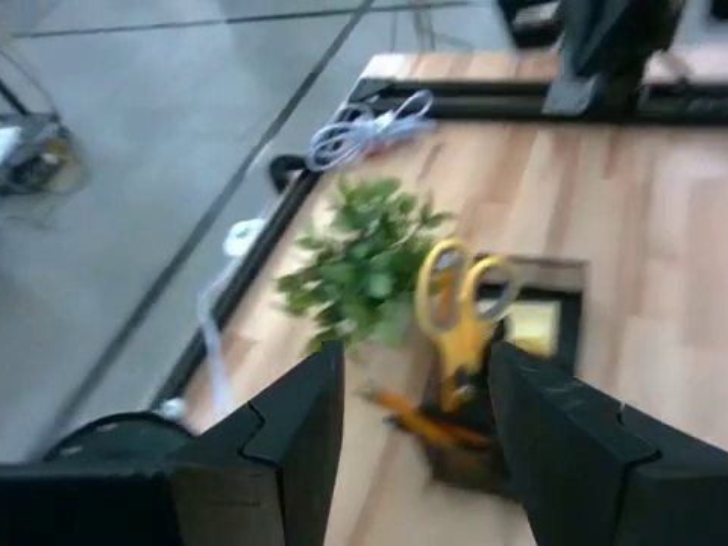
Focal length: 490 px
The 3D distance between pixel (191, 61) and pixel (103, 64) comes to 0.8 m.
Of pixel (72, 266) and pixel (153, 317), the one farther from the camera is pixel (72, 266).
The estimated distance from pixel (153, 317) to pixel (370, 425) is 1.6 m.
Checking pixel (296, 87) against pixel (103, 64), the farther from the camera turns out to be pixel (103, 64).
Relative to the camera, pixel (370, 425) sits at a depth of 0.5 m.
